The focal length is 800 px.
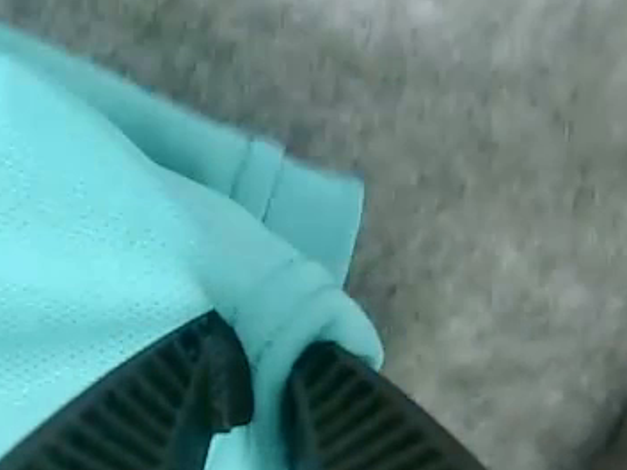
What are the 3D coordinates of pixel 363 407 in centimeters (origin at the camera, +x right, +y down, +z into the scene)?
(0.7, 2.3, 10.9)

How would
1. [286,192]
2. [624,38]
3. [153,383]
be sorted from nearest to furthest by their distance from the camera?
[153,383], [286,192], [624,38]

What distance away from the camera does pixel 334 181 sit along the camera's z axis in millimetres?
171

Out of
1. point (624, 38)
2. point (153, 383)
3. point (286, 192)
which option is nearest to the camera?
point (153, 383)

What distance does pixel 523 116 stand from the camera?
0.194 metres

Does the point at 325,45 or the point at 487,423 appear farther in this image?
the point at 487,423

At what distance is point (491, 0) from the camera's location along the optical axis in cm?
18.8

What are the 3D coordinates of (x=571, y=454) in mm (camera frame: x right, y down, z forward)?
(67, 57, 212)

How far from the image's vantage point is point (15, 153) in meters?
0.141

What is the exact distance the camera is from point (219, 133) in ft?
0.554

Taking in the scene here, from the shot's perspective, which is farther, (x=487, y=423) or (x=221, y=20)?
(x=487, y=423)

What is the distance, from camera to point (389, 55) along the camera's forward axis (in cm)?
18.8

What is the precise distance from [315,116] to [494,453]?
99mm

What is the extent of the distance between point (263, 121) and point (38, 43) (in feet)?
0.174

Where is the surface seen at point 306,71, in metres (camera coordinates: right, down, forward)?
(-0.002, -0.039, 0.187)

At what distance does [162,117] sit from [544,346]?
4.40 inches

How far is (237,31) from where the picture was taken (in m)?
0.184

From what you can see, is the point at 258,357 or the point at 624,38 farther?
the point at 624,38

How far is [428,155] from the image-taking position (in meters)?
0.194

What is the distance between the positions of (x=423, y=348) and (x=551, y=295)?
0.115 feet

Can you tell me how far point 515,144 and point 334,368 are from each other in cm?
9.8

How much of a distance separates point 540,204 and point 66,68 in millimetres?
116

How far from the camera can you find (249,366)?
0.413 feet
